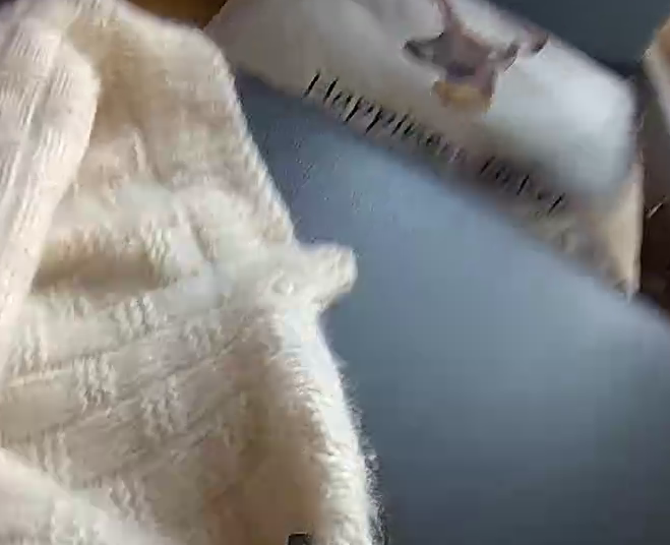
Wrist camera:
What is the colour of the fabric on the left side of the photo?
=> Cream or off-white
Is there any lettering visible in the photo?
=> Yes, there is dark lettering on the pale item near the top.
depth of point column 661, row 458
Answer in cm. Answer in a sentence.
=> From where the picture was taken, point column 661, row 458 is about 28.4 cm away.
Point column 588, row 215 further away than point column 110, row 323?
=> yes
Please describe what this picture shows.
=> The picture shows a cream-coloured textured fabric in front of a smooth grey-blue surface, with a pale item bearing a printed design and dark lettering behind it.
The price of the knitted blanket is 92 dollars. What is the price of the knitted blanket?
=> The price of the knitted blanket is 92 dollars.
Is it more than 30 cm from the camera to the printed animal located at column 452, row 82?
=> yes
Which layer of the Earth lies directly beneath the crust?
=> The mantle
